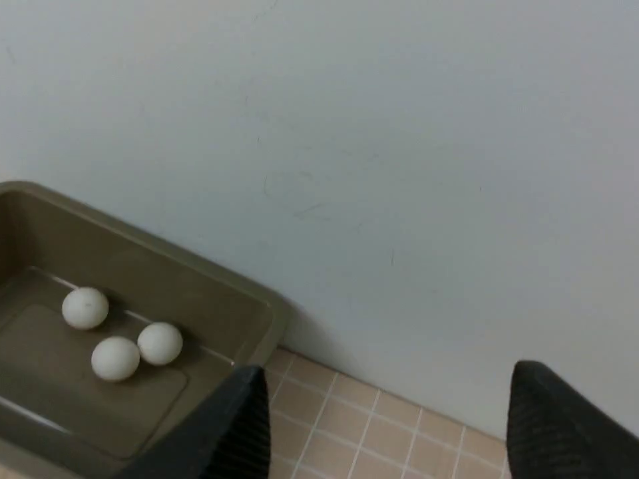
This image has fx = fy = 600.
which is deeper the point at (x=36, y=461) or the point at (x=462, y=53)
The point at (x=36, y=461)
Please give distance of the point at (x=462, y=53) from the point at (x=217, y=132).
0.200 meters
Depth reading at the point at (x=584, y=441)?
0.081 meters
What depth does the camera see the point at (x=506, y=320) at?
0.502 meters
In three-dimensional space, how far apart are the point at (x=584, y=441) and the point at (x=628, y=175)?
0.339 meters
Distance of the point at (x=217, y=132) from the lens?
0.471 meters
